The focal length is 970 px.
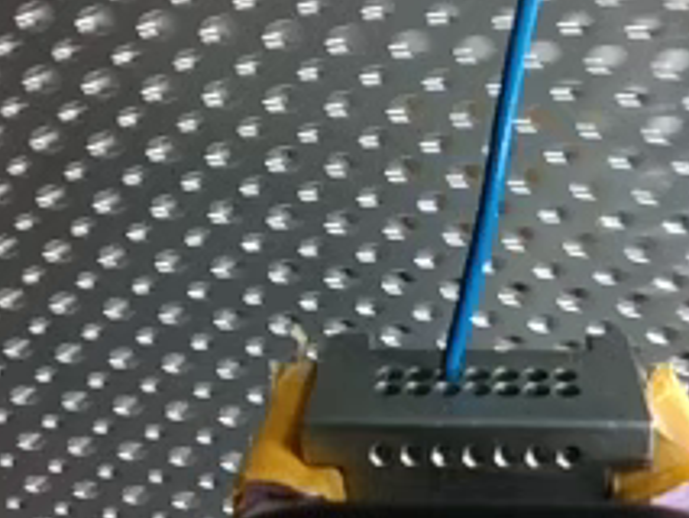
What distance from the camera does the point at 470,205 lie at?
314 millimetres

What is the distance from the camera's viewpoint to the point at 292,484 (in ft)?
0.379

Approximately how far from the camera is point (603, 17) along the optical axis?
281mm

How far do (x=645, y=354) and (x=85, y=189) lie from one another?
0.198m

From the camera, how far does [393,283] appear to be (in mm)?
334

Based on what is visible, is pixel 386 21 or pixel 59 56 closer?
pixel 386 21

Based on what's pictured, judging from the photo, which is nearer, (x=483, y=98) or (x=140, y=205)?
(x=483, y=98)

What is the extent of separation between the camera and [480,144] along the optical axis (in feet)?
1.001

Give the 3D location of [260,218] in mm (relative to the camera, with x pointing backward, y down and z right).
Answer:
(-333, -14, -28)

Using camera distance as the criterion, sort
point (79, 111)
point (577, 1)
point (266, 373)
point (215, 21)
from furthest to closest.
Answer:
point (266, 373), point (79, 111), point (215, 21), point (577, 1)

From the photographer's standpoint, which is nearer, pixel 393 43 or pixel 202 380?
pixel 393 43

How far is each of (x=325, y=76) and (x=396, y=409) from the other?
0.206 meters

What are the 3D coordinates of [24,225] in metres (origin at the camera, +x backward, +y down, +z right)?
(-0.356, -0.012, -0.110)

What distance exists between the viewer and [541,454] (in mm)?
114

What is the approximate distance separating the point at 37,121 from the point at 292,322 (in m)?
0.107

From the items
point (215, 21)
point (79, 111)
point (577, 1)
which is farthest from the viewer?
point (79, 111)

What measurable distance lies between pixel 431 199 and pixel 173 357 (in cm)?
11.6

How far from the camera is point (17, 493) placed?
0.405 meters

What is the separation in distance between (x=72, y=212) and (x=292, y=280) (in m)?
0.078

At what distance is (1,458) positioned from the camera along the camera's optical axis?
40.0cm

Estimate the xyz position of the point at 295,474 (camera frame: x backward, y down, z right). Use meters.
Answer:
(-0.116, 0.025, -0.006)

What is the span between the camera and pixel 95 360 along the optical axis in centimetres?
37.1

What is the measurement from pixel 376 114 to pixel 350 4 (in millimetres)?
34
